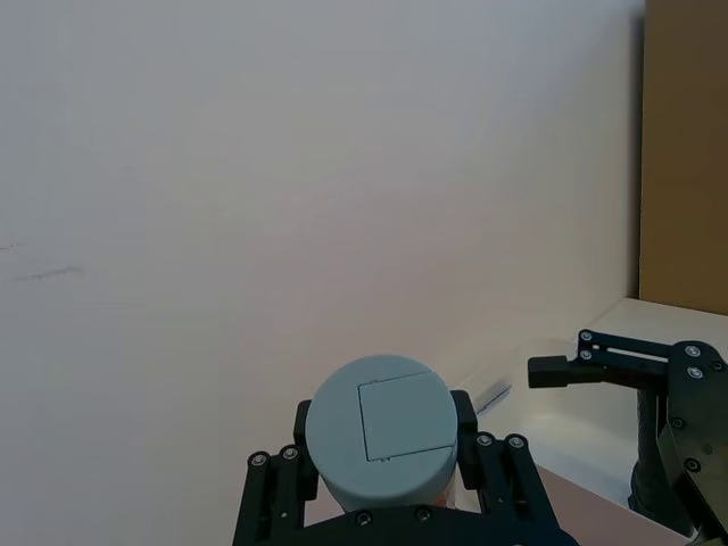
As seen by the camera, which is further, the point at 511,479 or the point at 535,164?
the point at 535,164

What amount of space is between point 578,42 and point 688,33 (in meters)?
0.18

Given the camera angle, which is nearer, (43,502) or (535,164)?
(43,502)

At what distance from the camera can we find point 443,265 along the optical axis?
1.786 feet

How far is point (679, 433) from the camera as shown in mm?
174

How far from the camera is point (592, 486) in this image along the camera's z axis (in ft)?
1.58

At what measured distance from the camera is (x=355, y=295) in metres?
0.47

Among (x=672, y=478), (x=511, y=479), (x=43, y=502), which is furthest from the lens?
(x=43, y=502)

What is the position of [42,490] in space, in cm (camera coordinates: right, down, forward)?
(-23.8, 16.5, 32.7)

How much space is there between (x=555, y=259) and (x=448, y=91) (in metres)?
0.33

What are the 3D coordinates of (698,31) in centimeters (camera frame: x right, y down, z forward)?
(48.8, -34.5, 65.2)

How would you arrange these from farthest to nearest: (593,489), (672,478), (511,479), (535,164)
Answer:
(535,164)
(593,489)
(672,478)
(511,479)

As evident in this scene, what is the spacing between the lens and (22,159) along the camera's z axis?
0.29m

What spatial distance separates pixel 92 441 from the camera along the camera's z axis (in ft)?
1.12

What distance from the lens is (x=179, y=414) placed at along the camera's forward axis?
14.95 inches

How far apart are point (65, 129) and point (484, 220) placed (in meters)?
0.45

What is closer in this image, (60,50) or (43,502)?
(60,50)

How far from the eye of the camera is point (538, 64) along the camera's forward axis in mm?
591

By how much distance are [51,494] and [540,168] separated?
64.4 cm

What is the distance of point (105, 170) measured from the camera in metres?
0.32

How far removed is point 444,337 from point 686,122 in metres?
0.53

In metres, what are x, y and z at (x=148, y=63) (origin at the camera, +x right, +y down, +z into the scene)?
(-0.162, -0.151, 0.330)

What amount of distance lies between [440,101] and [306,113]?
172 mm
